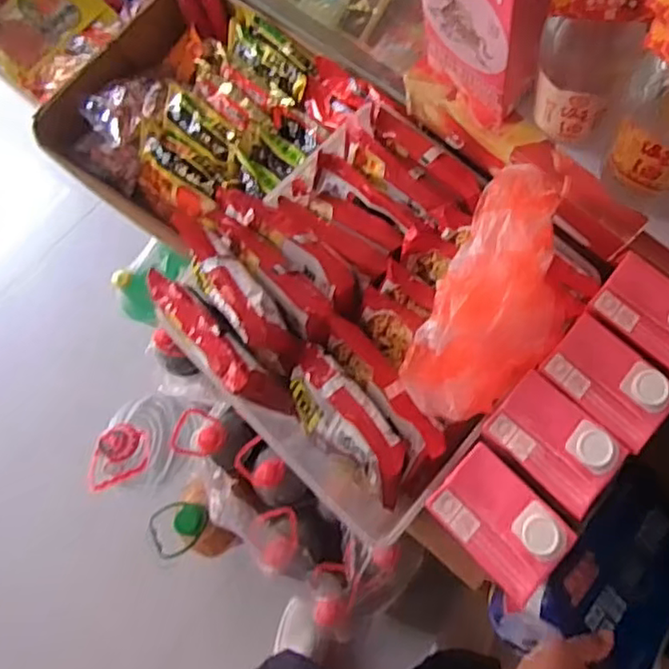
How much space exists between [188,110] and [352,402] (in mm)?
533

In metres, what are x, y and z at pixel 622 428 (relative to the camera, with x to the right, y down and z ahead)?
(0.208, 0.067, 0.433)

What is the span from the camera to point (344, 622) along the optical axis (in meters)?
0.959

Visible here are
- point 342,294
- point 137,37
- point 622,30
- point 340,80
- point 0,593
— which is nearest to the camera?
point 622,30

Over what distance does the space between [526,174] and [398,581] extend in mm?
695

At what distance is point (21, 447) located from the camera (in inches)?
70.88

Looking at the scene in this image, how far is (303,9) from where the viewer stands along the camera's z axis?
0.783 metres

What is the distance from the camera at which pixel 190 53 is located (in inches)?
35.15

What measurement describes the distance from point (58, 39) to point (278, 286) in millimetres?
751

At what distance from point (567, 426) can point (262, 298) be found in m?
0.260

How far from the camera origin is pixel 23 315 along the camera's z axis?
1.633 m

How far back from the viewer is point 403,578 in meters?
0.964

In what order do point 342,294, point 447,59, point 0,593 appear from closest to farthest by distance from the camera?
point 447,59 < point 342,294 < point 0,593

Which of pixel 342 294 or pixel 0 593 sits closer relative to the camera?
pixel 342 294

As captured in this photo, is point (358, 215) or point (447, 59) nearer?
point (447, 59)

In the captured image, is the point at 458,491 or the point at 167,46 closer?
the point at 458,491

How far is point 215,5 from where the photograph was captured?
0.875m

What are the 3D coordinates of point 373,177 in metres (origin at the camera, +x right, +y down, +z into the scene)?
(0.039, -0.155, 0.587)

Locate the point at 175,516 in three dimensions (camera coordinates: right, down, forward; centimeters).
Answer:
(-22.3, 25.8, 105.0)

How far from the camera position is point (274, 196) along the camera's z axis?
0.594m

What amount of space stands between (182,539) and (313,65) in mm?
743

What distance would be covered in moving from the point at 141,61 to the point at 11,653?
1.596 metres

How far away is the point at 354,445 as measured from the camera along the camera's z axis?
0.522 meters
